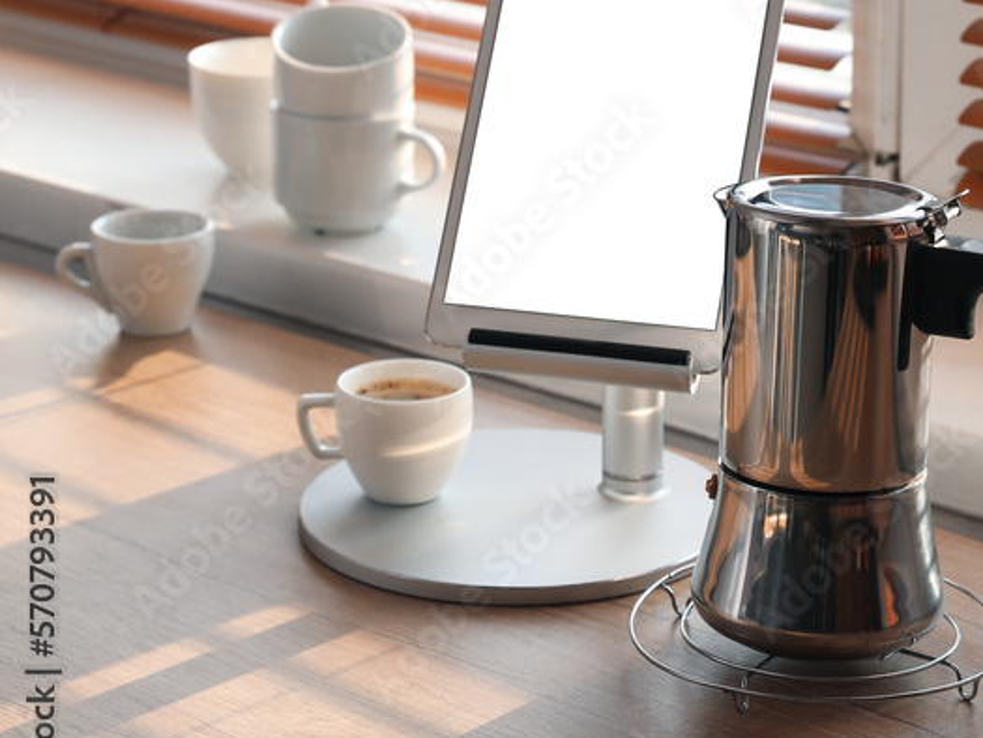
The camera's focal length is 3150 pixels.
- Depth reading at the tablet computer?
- 4.7 feet.
